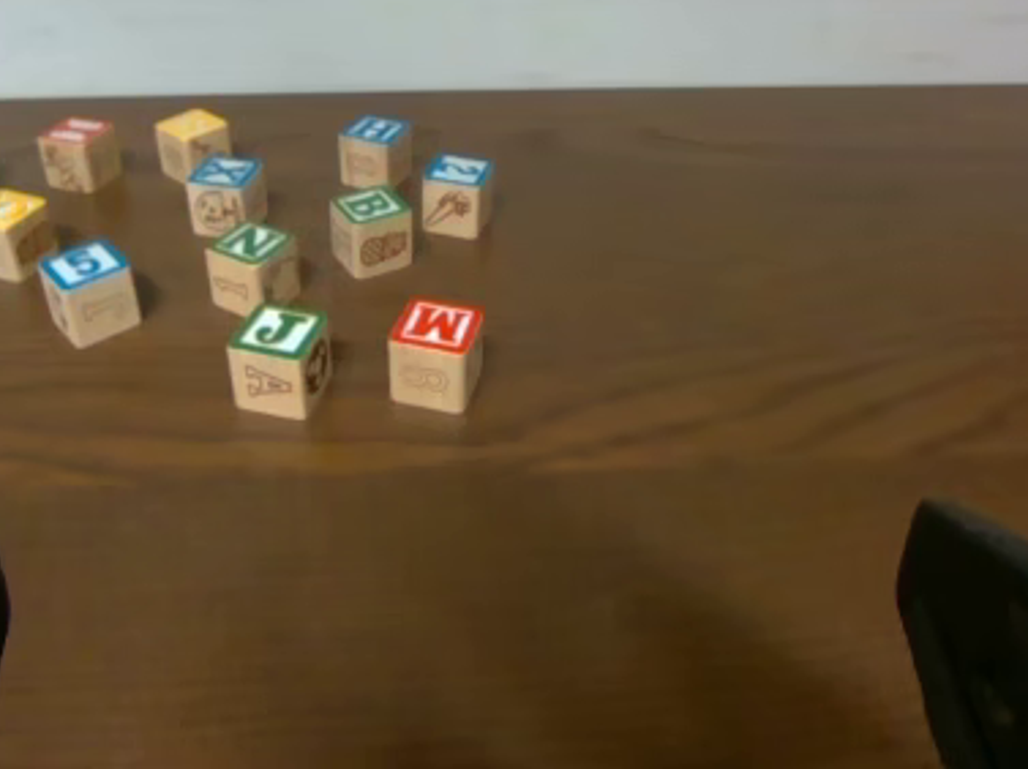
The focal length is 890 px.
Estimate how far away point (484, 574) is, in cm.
28.0
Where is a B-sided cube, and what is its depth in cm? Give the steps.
Location: (282, 347)
Opposite edges: (227, 352), (332, 371)
Apparent size = √((332 - 227)² + (371 - 352)²) = 107 px
Physical size ≈ 4.1 cm
Depth = focal length × physical size / apparent size = 890 × 4.1 / 107 = 34.1 cm
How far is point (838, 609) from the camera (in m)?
0.270
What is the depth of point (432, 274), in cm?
42.3
